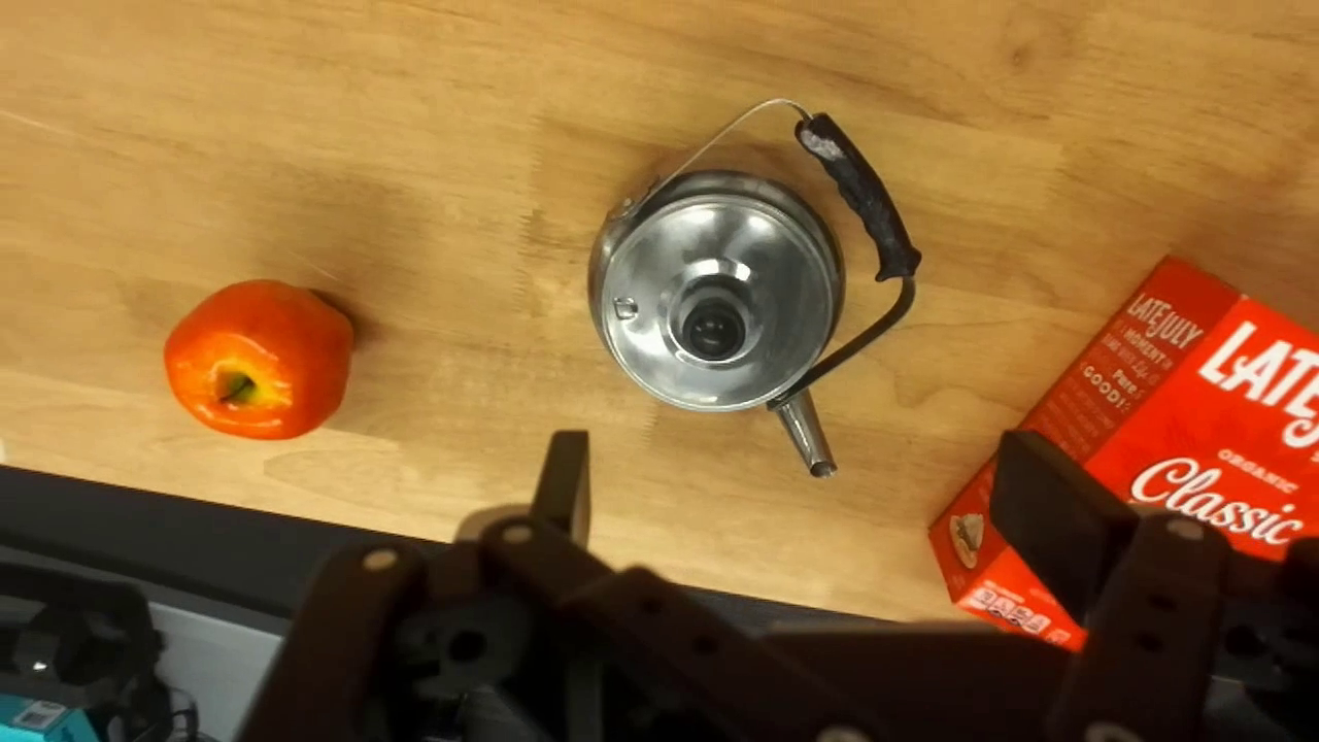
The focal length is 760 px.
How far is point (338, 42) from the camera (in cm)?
34.5
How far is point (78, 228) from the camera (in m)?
0.394
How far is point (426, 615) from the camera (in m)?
0.105
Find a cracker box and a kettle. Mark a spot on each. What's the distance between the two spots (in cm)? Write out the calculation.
Cracker box: at (1179, 408), depth ~ 33.9 cm
Kettle: at (716, 261), depth ~ 30.0 cm
Offset in the image plane ~ 21.8 cm
Depth offset = 33.9 - 30.0 = 3.9 cm
Total distance = sqrt(offset in the image plane**2 + depth offset**2) = sqrt(21.8**2 + 3.9**2) = 22.1 cm
